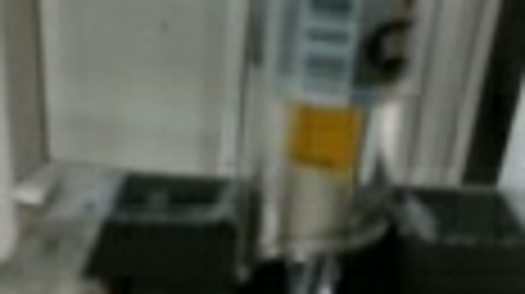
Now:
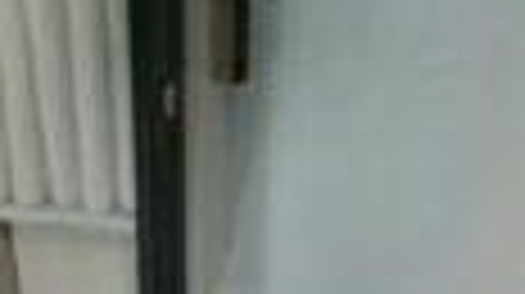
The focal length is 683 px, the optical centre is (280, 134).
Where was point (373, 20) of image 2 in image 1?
out of view
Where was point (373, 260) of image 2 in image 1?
out of view
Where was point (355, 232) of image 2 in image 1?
out of view
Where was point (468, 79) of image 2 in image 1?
out of view
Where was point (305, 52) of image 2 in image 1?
out of view
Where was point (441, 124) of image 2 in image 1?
out of view
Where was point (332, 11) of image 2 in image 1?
out of view
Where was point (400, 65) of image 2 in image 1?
out of view
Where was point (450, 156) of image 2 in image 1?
out of view
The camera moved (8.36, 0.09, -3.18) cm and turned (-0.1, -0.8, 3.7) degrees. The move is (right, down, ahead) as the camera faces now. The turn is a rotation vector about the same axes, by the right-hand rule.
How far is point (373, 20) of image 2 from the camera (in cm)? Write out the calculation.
Match in image 1: out of view, so can't triangulate
Depth ≈ 27.2 cm
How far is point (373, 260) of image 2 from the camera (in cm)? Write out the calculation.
Match in image 1: out of view, so can't triangulate
Depth ≈ 31.6 cm
